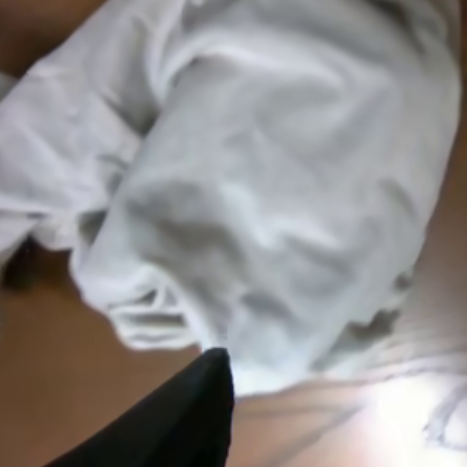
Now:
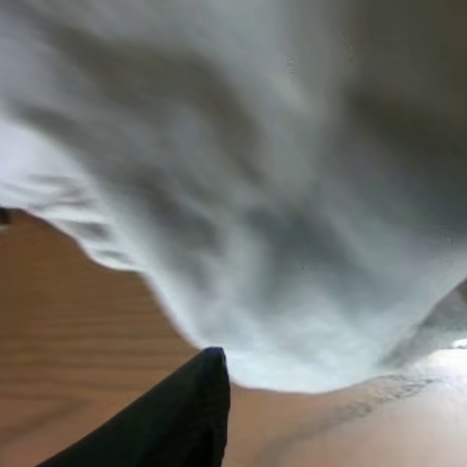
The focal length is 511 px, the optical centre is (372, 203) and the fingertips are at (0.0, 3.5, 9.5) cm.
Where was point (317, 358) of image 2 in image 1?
[276, 368]
